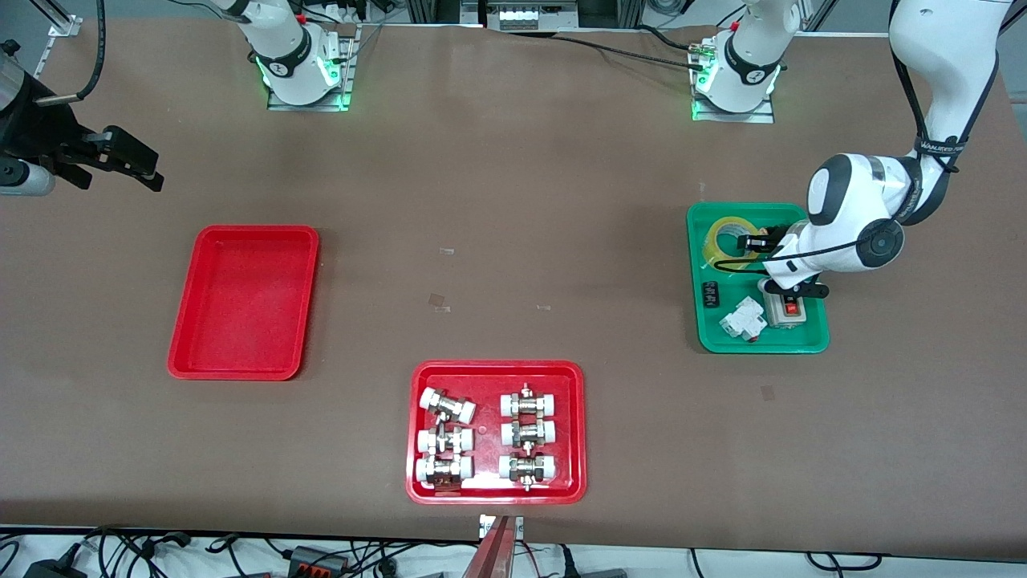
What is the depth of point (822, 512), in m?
0.976
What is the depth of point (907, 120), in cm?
125.4
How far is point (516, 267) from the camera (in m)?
1.139
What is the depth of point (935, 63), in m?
0.654
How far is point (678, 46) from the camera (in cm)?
130.3
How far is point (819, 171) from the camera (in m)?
0.802
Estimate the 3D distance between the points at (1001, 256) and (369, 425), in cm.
139.5
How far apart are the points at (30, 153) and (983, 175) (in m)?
1.710
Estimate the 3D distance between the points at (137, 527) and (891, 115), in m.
1.846
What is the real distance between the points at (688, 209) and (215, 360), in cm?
104.9
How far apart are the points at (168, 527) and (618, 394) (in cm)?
88.1
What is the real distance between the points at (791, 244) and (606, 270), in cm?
37.3
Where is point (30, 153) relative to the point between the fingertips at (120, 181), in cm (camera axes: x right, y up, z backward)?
0.6, 0.1, 12.9
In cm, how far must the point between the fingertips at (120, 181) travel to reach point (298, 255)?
49.2
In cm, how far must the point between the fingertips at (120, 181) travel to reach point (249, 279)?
49.2
